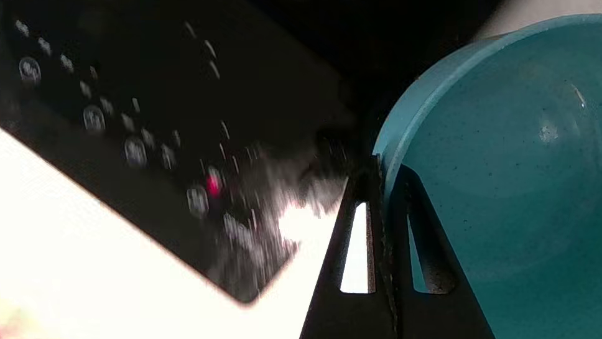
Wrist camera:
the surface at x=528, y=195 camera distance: 165 mm
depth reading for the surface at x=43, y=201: 259 mm
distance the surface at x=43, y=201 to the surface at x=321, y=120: 176 mm
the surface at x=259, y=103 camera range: 232 mm
